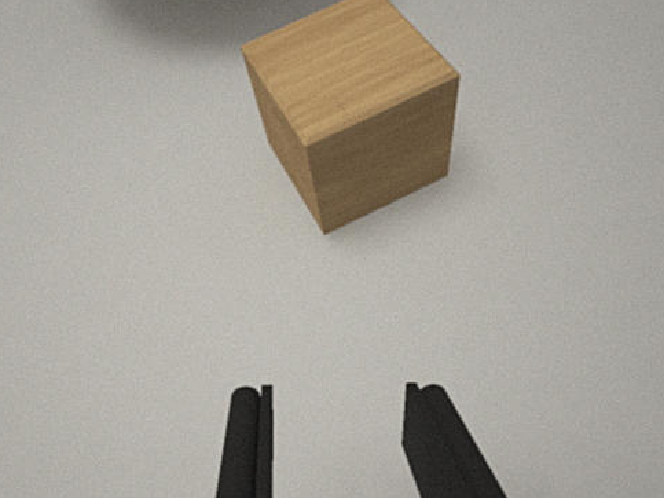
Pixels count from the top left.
In this picture, how far from the camera is the spot at (633, 297)? [centimetres] Tell me briefly.
17.1 centimeters or so.
Please verify whether the lens is less than 9.6 centimeters from the cube at (353, 106). (yes/no)
No.
Distance of the spot at (447, 121) from the lens? [centimetres] Tell me briefly.
Roughly 17.3 centimeters from the viewpoint.
I want to know how far the cube at (353, 106) is from the spot at (633, 297). [centimetres] Tell me briefly.
Just about 10.1 centimeters.
Roughly how far is the spot at (447, 121) from the spot at (77, 467) in the actual scene? [centimetres] Tell me briefly.
That's roughly 15.3 centimeters.
Need to know how much deeper the spot at (186, 230) is than the spot at (77, 467). [centimetres] Tell me briefly.
Something like 4.0 centimeters.
The spot at (589, 135) from the spot at (186, 230), distance? [centimetres] Tell me briefly.
14.8 centimeters
